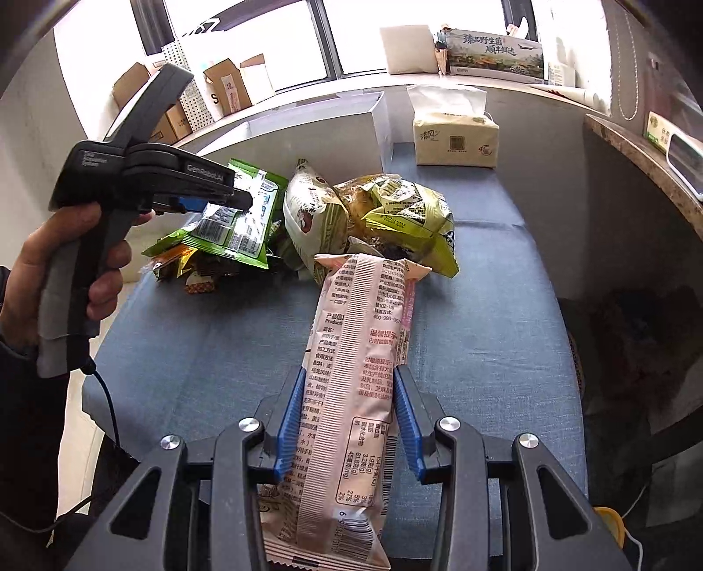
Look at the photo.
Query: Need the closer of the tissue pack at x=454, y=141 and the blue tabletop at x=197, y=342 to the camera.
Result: The blue tabletop.
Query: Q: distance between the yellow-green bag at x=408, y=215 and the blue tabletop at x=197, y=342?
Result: 234mm.
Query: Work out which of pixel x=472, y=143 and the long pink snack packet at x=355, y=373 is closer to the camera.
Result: The long pink snack packet at x=355, y=373.
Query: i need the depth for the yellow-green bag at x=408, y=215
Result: 198mm.
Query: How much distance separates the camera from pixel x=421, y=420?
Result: 77mm.
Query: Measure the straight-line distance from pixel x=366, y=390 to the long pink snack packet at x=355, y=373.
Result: 8mm.
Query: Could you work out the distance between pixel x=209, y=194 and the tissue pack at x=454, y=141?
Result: 355mm.
